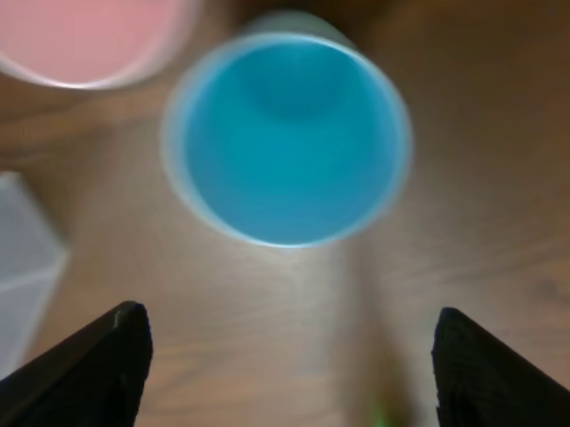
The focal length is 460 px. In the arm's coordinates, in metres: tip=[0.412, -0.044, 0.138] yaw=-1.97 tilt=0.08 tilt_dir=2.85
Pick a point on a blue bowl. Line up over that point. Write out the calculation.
Blue bowl: pixel (287, 128)
Spot straight below the gripper: (285, 111)
Offset right in the picture ≈ 0.001 m
Offset up in the picture ≈ -0.007 m
Picture right, in the arm's axes = (cos(yaw), sin(yaw)) = (cos(-1.97), sin(-1.97)) = (-0.389, -0.921)
Picture up, in the arm's axes = (-sin(yaw), cos(yaw)) = (0.921, -0.389)
Move = offset right × picture right + offset up × picture up = 0.001 × (-0.389, -0.921) + (-0.007) × (0.921, -0.389) = (-0.007, 0.002) m
Target = tip + move = (0.412, -0.044) + (-0.007, 0.002) = (0.405, -0.042) m
Length of the move = √((-0.007)² + 0.002²) = 0.007 m
Already lined up (within 0.02 m)? 0.007 < 0.02, so yes
